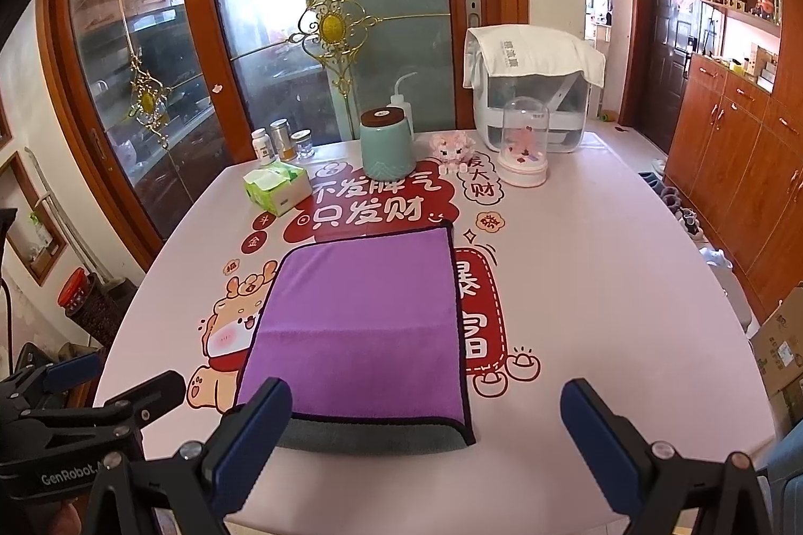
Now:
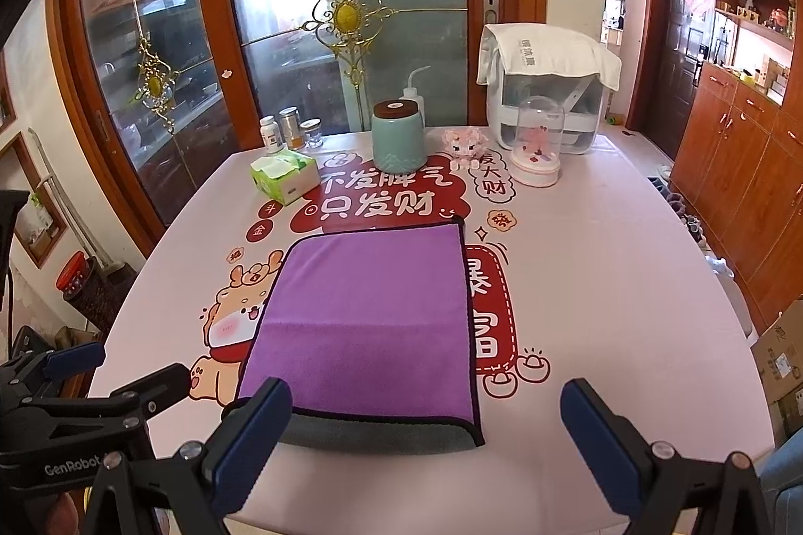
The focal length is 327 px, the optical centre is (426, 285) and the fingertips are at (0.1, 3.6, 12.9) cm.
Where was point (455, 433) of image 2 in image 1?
[446, 433]
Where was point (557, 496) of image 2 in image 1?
[554, 494]
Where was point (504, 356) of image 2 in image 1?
[494, 356]
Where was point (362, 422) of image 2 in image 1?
[356, 424]
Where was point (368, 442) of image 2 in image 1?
[364, 443]
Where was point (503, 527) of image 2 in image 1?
[500, 525]
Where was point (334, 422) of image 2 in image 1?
[329, 425]
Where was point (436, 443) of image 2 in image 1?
[429, 443]
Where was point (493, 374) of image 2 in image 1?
[483, 374]
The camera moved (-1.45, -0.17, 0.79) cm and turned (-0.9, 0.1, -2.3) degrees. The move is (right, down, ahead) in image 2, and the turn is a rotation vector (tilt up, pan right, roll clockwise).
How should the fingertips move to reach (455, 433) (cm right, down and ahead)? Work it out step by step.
In image 1: (446, 433)
Lens distortion: small
With the camera's turn undone = (446, 433) rotated by (0.9, -0.1, 2.3) degrees = (439, 428)
Disparity in x = 439 − 455 = -16 px
Pixels from centre = 439 − 426 = 13 px
Depth = (focal length × move right − pixels from centre × move ahead) ÷ disparity = (327 × (-1.45) − 13 × 0.79) ÷ (-16) = (-474.15 − 10.27) ÷ (-16) = -484.42 ÷ (-16) = 30.3 cm
Right of the camera ≈ 2.9 cm
Down from the camera ≈ 14.8 cm
Offset = (right, down, depth) − fingertips = (2.9, 14.8, 30.3) − (0.1, 3.6, 12.9) = (2.8, 11.2, 17.4) cm
Between the fingers? no
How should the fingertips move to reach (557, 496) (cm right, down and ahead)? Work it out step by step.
In image 1: (554, 494)
Lens distortion: too large to triangulate
Depth by eye ≈ 26.3 cm
Right of the camera ≈ 13.5 cm
Down from the camera ≈ 21.7 cm
Offset = (right, down, depth) − fingertips = (13.5, 21.7, 26.3) − (0.1, 3.6, 12.9) = (13.4, 18.1, 13.4) cm
Between the fingers? no
